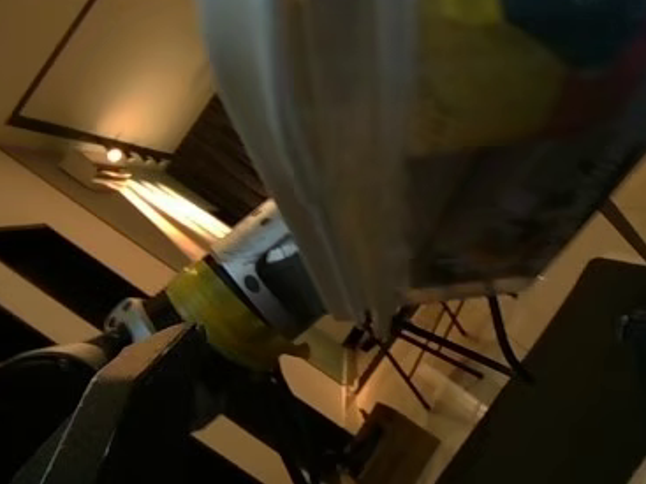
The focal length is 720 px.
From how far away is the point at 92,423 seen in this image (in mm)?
82

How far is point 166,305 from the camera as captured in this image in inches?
12.92

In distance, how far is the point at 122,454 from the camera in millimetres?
82

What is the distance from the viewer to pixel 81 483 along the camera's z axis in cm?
7.4

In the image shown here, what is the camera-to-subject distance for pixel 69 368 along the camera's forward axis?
309mm

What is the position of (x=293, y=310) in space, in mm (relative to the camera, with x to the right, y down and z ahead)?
(-13, 30, 322)

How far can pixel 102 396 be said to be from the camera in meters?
0.087

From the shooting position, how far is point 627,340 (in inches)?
4.28

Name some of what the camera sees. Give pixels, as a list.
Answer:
- container [474,37]

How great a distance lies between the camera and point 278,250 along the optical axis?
12.37 inches
